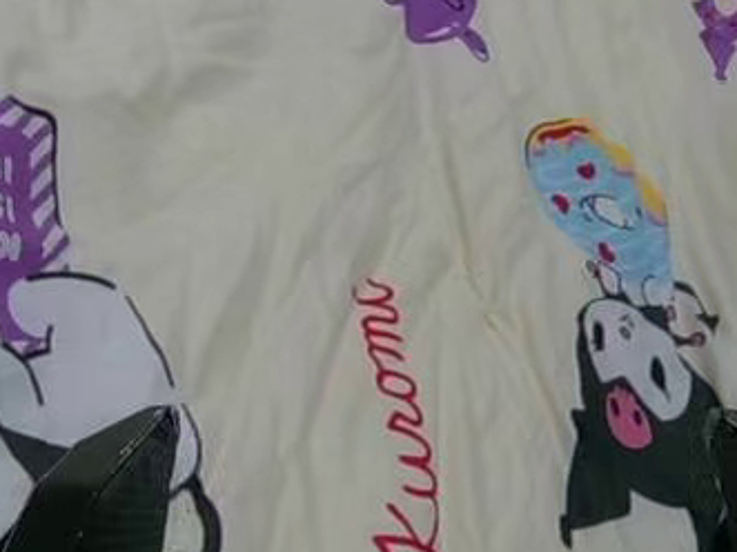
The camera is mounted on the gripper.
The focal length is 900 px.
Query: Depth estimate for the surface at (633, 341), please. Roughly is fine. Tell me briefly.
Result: Measured from the camera, the surface at (633, 341) is 23 inches away.
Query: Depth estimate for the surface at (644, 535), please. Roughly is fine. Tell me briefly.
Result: Measured from the camera, the surface at (644, 535) is 20 inches away.
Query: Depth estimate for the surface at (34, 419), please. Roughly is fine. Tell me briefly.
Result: Measured from the camera, the surface at (34, 419) is 11 inches away.
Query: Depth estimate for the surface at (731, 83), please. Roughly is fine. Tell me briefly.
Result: Measured from the camera, the surface at (731, 83) is 31 inches away.
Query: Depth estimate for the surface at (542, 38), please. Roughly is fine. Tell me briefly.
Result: Measured from the camera, the surface at (542, 38) is 25 inches away.
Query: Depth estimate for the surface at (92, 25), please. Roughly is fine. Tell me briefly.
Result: Measured from the camera, the surface at (92, 25) is 15 inches away.
